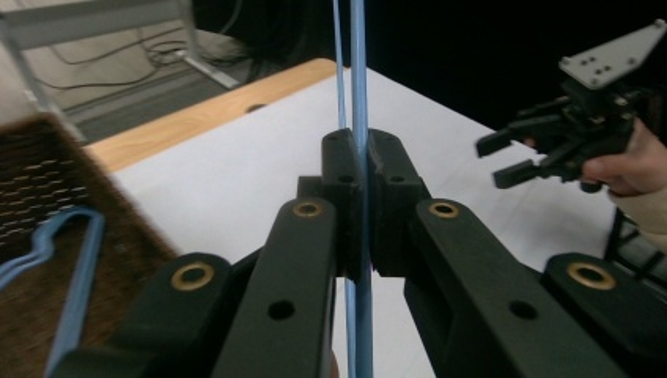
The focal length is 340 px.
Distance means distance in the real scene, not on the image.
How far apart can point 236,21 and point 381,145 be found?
2.142m

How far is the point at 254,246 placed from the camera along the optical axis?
1.189ft

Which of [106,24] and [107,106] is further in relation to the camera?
[107,106]

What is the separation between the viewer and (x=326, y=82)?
2.090 ft

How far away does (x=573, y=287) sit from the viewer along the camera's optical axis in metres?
0.059

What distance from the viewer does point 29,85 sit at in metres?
1.422

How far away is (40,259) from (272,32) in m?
1.788

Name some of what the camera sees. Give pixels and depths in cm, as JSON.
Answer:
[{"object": "basket", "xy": [30, 158], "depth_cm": 29.9}]

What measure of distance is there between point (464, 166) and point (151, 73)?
1.930 metres

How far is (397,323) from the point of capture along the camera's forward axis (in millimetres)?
321

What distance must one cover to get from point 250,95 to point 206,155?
203 millimetres

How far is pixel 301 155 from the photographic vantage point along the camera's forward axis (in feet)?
1.573

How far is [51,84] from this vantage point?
5.508 ft

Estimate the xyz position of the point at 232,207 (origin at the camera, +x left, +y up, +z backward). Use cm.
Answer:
(11.8, -2.1, -39.8)

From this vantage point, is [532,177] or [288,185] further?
[288,185]

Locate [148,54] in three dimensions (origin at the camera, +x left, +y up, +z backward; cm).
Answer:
(110.8, 80.8, -203.2)

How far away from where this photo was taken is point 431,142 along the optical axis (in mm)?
537

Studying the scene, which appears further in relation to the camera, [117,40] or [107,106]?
[117,40]
